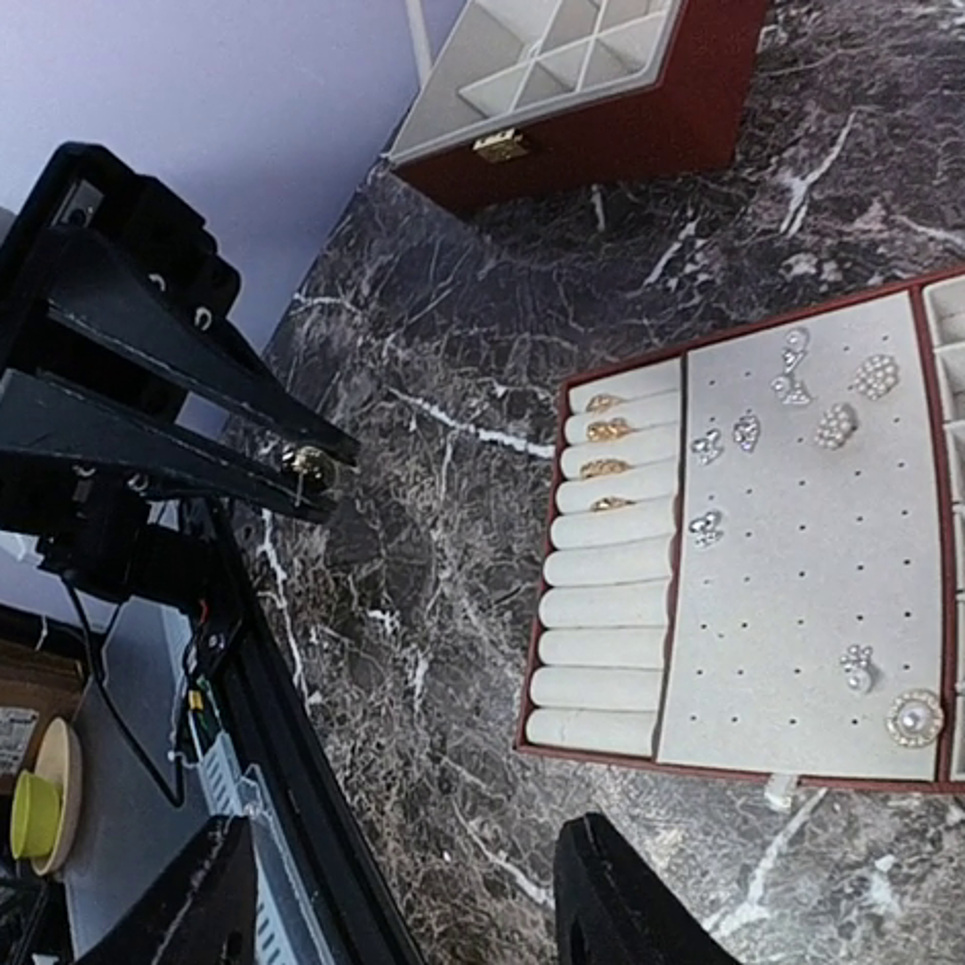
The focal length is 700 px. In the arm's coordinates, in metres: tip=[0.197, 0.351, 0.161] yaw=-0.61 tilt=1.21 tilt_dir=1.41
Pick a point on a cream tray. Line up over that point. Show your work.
Cream tray: pixel (812, 552)
Spot straight below the gripper: (778, 831)
Gap right in the image ≈ 0.035 m
Gap up in the image ≈ 0.076 m
Image right, in the arm's axes = (cos(yaw), sin(yaw)) = (cos(-0.61), sin(-0.61)) = (0.820, -0.573)
Image up, in the arm's axes = (-sin(yaw), cos(yaw)) = (0.573, 0.820)
Move = gap right × image right + gap up × image up = 0.035 × (0.820, -0.573) + 0.076 × (0.573, 0.820) = (0.072, 0.042) m
Target = tip + move = (0.197, 0.351) + (0.072, 0.042) = (0.269, 0.393) m
Length of the move = √(0.072² + 0.042²) = 0.083 m
Lined up already (within 0.02 m)? 0.083 ≥ 0.02, so no
